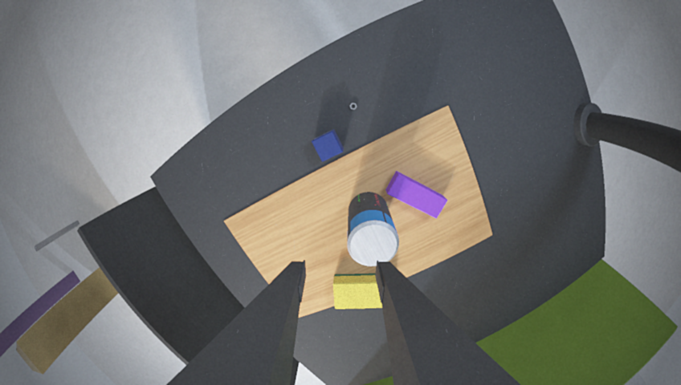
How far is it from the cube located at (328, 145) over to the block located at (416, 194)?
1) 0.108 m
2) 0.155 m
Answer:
2
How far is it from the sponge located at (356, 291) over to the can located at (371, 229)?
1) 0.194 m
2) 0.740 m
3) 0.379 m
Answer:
1
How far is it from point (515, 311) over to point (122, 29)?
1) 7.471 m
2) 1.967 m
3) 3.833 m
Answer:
2
